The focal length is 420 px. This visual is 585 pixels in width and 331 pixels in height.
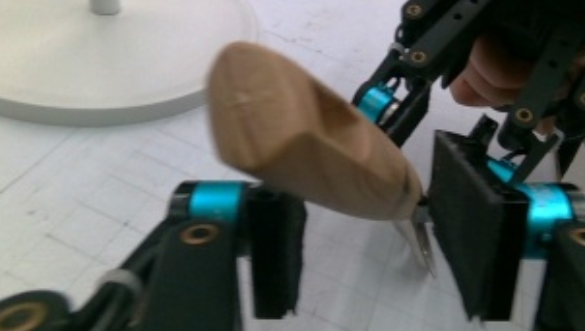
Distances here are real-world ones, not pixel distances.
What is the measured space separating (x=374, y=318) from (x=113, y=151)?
155 mm

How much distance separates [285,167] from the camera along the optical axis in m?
0.066

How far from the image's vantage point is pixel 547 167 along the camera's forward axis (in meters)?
0.284

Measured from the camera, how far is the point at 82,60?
0.252m

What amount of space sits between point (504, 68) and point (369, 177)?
0.144m

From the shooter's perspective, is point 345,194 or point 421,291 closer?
point 345,194

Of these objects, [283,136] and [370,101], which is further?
[370,101]

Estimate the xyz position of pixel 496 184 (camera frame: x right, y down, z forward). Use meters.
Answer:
(0.041, 0.004, 0.082)

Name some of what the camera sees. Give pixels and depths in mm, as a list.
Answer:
- handle [305, 136]: 65 mm

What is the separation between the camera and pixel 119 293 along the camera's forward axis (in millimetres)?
69

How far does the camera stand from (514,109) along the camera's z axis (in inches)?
5.39

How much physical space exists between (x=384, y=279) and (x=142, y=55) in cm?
19.6

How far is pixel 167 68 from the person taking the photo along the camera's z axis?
10.34 inches

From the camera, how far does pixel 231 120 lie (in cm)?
6.4

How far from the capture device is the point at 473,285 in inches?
3.35

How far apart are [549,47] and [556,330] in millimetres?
109

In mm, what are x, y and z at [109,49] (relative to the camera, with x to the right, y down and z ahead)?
(-112, -72, 264)

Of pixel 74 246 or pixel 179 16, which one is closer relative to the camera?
pixel 74 246
